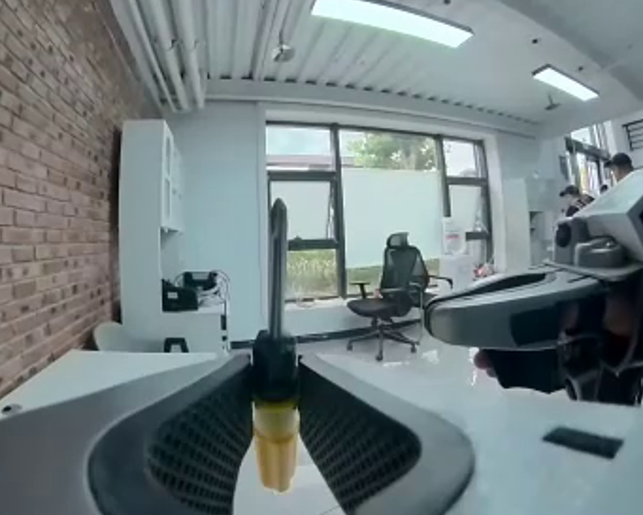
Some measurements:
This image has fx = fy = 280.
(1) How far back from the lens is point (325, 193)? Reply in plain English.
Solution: The range from the camera to point (325, 193) is 3.36 m.
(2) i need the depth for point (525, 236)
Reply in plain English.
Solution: The range from the camera to point (525, 236) is 3.78 m.
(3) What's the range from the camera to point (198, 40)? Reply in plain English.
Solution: The camera sees point (198, 40) at a depth of 1.86 m.
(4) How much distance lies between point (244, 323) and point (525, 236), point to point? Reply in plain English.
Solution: The distance separating point (244, 323) and point (525, 236) is roughly 3.93 m.
